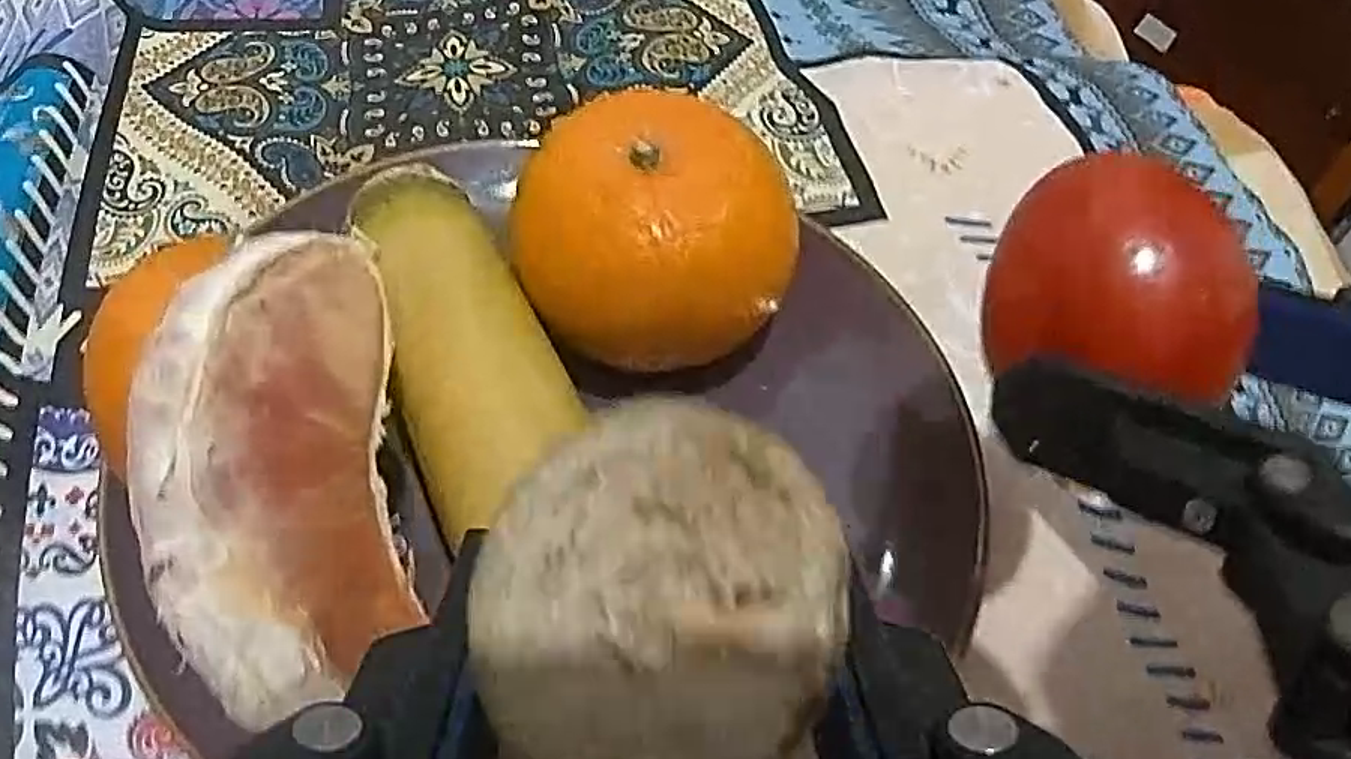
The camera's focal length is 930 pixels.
The horizontal direction the smaller orange at pixel <653, 228> must move in the image to reach the red tomato at pixel <1120, 269> is right.
Horizontal move in the image needed to bring the red tomato at pixel <1120, 269> to the pale peeled fruit at pixel <661, 587>: left.
the depth move for the smaller orange at pixel <653, 228> to reach the pale peeled fruit at pixel <661, 587>, relative to the camera, is closer
In this photo, the way the red tomato at pixel <1120, 269> must go, left or right, to reach the dark brown plate at pixel <845, 377> is left.
With the pale peeled fruit at pixel <661, 587> as reference, camera depth of the dark brown plate at pixel <845, 377>: farther.
